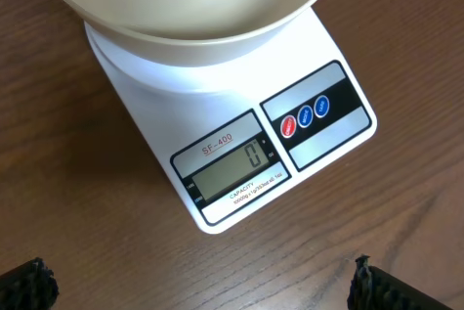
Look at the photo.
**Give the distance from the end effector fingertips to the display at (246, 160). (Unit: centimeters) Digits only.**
13.1

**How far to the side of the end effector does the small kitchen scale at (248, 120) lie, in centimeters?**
3.0 right

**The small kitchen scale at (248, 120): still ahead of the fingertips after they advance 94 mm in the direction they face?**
Yes

